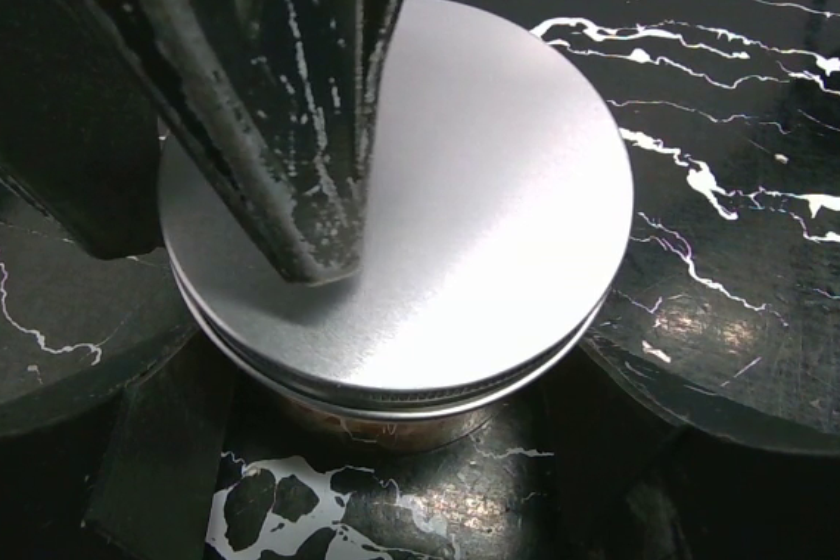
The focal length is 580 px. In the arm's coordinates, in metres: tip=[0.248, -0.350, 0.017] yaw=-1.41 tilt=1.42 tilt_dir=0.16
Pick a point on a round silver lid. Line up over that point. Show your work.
Round silver lid: pixel (498, 215)
Where the gripper would land: (394, 321)
Gap right in the image ≈ 0.018 m
Gap up in the image ≈ -0.008 m (as if seen from straight overhead; perspective puts the point's pixel above the landing spot)
Image right, in the arm's axes = (cos(yaw), sin(yaw)) = (cos(-1.41), sin(-1.41)) = (0.160, -0.987)
Image up, in the arm's axes = (-sin(yaw), cos(yaw)) = (0.987, 0.160)
Move = gap right × image right + gap up × image up = 0.018 × (0.160, -0.987) + (-0.008) × (0.987, 0.160) = (-0.005, -0.019) m
New position = tip + move = (0.248, -0.350) + (-0.005, -0.019) = (0.243, -0.369) m
Length of the move = √((-0.005)² + (-0.019)²) = 0.01965 m
Lined up before moving (within 0.02 m)? 0.01965 < 0.02, so yes
